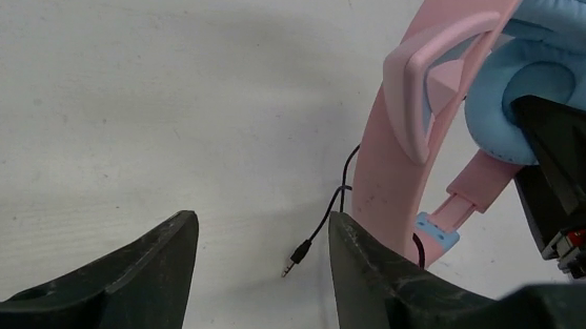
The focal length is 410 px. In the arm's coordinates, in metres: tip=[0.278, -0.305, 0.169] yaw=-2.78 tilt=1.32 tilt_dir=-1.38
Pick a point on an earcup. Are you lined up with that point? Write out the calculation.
Earcup: pixel (570, 12)
Where the gripper would land if lowered vertically: (142, 272)
Offset right in the picture ≈ 0.119 m
Offset up in the picture ≈ 0.100 m
Picture right, in the arm's axes = (cos(yaw), sin(yaw)) = (cos(-2.78), sin(-2.78)) = (-0.935, -0.354)
Picture up, in the arm's axes = (-sin(yaw), cos(yaw)) = (0.354, -0.935)
Move = offset right × picture right + offset up × picture up = 0.119 × (-0.935, -0.354) + 0.100 × (0.354, -0.935) = (-0.076, -0.136) m
Target = tip + move = (0.278, -0.305) + (-0.076, -0.136) = (0.202, -0.441) m
Distance to move = √((-0.076)² + (-0.136)²) = 0.156 m
Lined up (within 0.02 m)? 0.156 ≥ 0.02, so no
